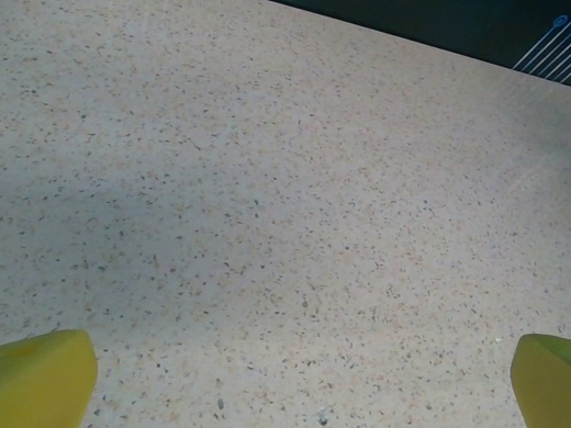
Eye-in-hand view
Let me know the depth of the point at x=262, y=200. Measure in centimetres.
33 centimetres
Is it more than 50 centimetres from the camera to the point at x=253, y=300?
No
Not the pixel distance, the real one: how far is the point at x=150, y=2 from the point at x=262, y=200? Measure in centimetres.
22 centimetres
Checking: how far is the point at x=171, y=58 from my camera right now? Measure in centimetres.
37 centimetres
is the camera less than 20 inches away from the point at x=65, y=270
Yes
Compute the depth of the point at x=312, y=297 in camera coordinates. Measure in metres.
0.30 metres
